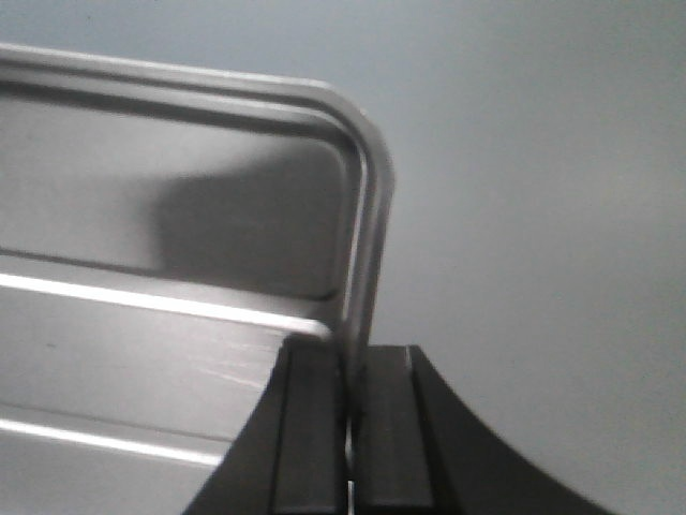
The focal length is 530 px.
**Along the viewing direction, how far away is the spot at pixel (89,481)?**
About 15.1cm.

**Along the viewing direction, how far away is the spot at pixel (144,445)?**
About 14.9cm.

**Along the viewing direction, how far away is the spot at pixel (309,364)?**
About 10.5cm.

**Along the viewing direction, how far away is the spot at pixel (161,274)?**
About 13.5cm.

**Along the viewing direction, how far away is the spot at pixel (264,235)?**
About 12.8cm.

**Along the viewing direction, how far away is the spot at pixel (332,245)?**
About 12.6cm.

